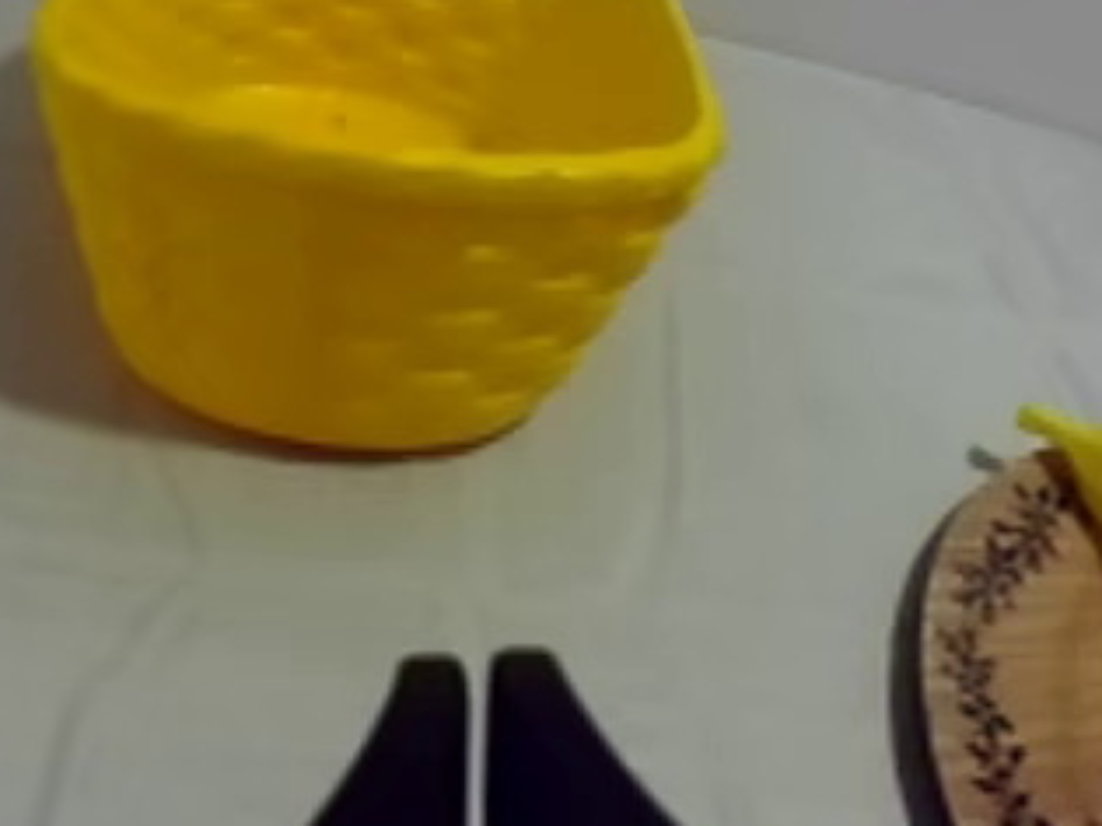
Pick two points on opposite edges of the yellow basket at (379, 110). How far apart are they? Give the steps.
Actual size ~ 17.6 cm
Edge pixels: (36, 48), (660, 233)
Apparent size = sqrt((660 - 36)**2 + (233 - 48)**2) = 651 px
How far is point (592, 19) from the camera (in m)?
0.479
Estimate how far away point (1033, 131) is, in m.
0.707
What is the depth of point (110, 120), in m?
0.323
